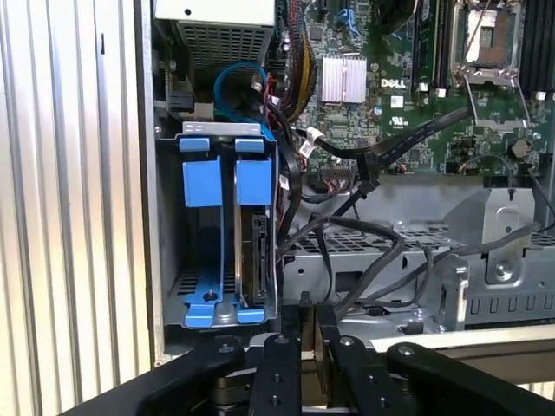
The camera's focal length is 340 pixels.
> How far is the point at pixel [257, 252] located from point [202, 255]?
~147 mm
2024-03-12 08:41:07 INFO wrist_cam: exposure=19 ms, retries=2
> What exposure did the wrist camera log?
The wrist camera logged an exposure of 19 ms.
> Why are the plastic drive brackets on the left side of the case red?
They aren't red; those plastic brackets are blue.
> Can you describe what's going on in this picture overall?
An opened computer case is seen from above, with a green circuit board at the upper right and blue plastic brackets in a bay on the left. Dark cables run across the middle, and a black gripper reaches in from the bottom edge. A ridged, pale metallic surface lies along the left side.
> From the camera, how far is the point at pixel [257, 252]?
~214 mm
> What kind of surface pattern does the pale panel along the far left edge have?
Parallel ridges, like corrugated metal
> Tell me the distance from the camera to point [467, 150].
~364 mm
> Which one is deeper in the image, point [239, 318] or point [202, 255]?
Point [202, 255]
